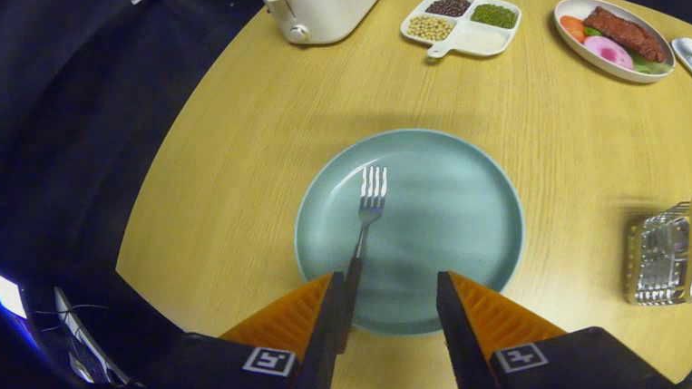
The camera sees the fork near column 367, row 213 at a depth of 277 mm.
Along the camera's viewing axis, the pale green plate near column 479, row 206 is 243 mm out.
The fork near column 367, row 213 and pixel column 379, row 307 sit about 100 mm from each other.
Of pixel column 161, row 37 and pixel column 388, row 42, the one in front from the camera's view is pixel column 388, row 42.
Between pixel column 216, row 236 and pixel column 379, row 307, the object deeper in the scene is pixel column 216, row 236.
